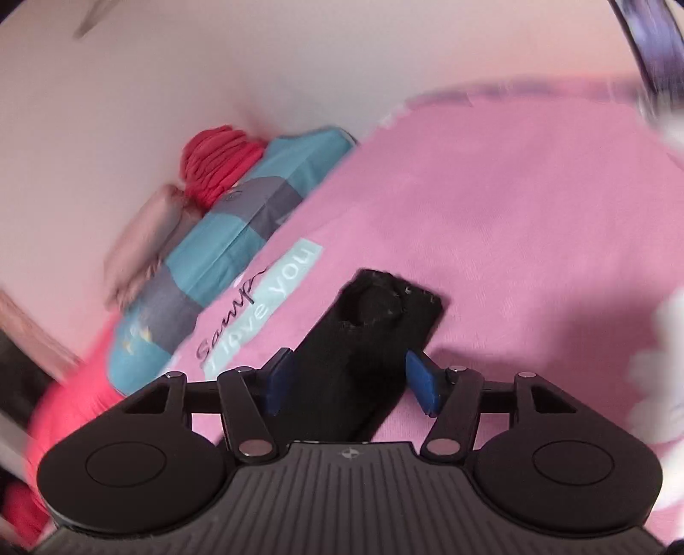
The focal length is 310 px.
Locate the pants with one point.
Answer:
[384,308]

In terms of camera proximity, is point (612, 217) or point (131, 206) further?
point (131, 206)

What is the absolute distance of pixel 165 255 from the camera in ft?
3.37

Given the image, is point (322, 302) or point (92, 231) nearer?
point (322, 302)

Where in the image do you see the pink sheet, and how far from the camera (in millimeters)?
[512,213], 221 millimeters

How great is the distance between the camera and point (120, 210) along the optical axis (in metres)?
1.11

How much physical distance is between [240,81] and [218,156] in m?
0.32

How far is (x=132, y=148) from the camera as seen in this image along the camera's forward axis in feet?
3.50

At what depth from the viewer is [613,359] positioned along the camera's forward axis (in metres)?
0.12

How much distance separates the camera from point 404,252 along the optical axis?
266mm

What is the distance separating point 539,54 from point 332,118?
2.208 ft

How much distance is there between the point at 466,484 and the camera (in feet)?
0.15

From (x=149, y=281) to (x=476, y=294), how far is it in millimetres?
1134

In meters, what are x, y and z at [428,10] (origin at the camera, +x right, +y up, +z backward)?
(0.138, 0.466, -0.400)

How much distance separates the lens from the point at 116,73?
0.90 metres

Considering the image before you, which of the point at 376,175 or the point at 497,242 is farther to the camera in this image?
the point at 376,175

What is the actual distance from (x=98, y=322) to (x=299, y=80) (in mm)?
1354

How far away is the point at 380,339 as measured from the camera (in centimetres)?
18.3

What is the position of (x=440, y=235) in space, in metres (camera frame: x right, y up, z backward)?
(0.074, 0.034, -0.253)
